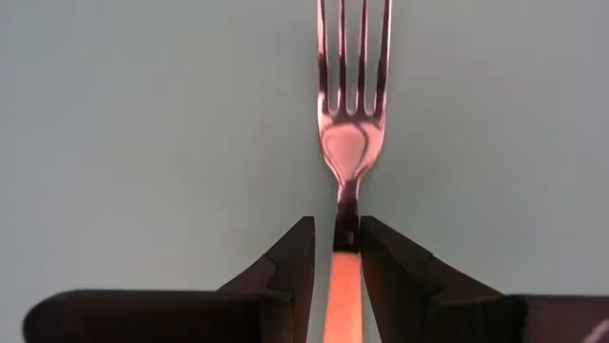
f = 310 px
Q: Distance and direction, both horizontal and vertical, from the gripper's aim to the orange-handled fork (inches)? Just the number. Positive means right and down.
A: (0.2, -1.3)
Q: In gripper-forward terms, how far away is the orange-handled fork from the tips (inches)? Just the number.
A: 0.4
